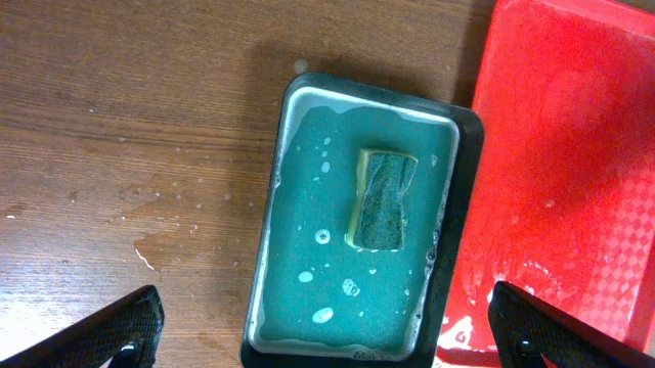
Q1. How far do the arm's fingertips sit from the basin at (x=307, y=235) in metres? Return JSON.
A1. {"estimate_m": 0.228}

